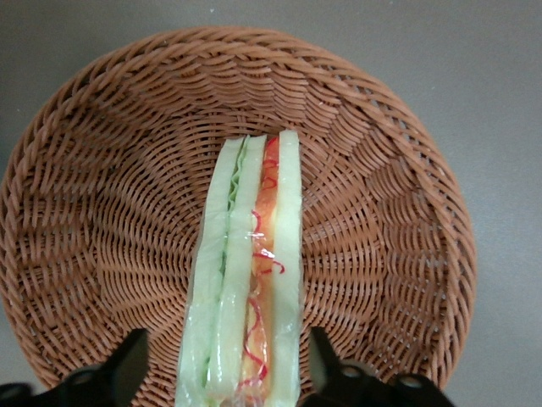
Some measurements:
Can you measure the sandwich @ x=251, y=272 to the surface at x=281, y=158, in cm? Digits only.
=> 6.6
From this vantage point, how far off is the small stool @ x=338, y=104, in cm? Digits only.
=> small stool not found
What's the range from the camera to the surface at x=39, y=217, in cm? Digits only.
=> 21.5
